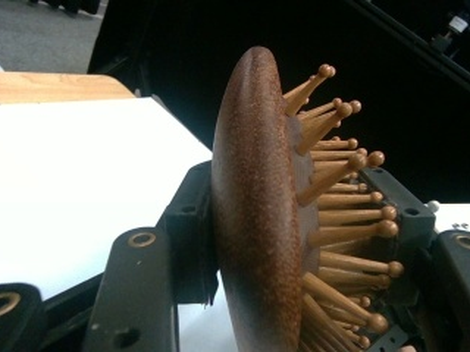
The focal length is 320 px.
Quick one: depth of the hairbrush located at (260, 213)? 2.6 inches
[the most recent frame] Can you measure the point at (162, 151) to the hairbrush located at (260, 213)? 16.9 inches
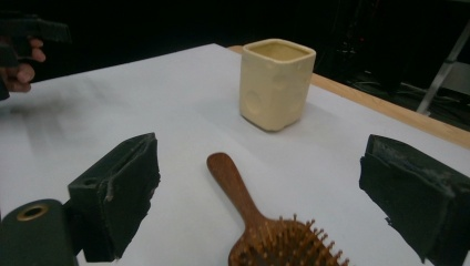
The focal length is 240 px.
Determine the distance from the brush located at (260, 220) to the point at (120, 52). 26.9 inches
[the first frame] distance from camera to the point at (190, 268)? 3.2 inches
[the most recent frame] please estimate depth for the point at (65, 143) 12.8 inches
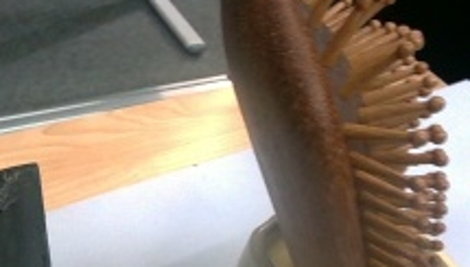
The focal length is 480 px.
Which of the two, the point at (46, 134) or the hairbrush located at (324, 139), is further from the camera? The point at (46, 134)
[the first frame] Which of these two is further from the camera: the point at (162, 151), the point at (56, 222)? The point at (162, 151)
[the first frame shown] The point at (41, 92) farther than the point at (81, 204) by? 5.1 inches
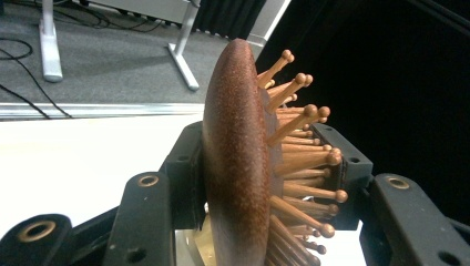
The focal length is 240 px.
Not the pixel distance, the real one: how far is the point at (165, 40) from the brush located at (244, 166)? 77.1 inches
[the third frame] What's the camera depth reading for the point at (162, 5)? 66.4 inches
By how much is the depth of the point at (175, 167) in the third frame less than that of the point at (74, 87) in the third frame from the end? 3.2 inches
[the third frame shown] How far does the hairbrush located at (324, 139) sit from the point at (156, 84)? 54.2 inches
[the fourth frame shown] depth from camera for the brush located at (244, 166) 2.7 inches
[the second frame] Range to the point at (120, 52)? 27.8 inches
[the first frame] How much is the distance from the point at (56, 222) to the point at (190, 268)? 10.9 inches
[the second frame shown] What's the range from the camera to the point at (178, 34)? 31.6 inches
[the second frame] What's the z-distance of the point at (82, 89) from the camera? 17.6 inches
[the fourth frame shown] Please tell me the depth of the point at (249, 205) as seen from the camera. 2.6 inches
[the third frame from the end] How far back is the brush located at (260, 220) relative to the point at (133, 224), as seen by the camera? 5.8 inches
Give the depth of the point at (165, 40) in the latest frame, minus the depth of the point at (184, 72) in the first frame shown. 17.4 inches
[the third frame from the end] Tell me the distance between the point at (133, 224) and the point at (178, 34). 32.5 inches
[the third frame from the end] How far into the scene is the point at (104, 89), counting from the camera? 17.7 inches
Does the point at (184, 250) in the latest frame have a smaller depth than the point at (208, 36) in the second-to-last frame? Yes
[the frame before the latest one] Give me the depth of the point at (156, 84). 56.4 inches
